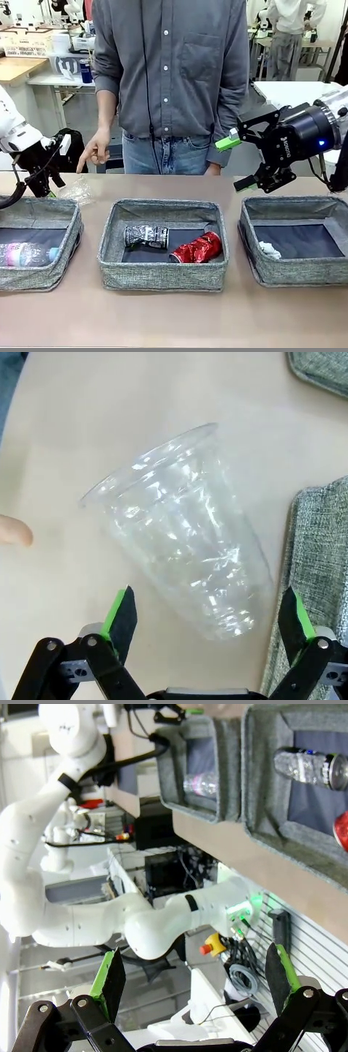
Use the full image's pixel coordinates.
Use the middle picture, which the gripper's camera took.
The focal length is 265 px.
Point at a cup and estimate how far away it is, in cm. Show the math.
Location: (178, 558)
Edge pixels: (143, 454), (239, 635)
Size in the image = √((239 - 143)² + (635 - 454)²) = 205 px
Real size ≈ 15.7 cm
Depth = focal length × real size / size in the image = 265 × 15.7 / 205 = 20.3 cm
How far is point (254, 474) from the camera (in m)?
0.19
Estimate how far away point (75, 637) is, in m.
0.19
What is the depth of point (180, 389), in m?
0.19
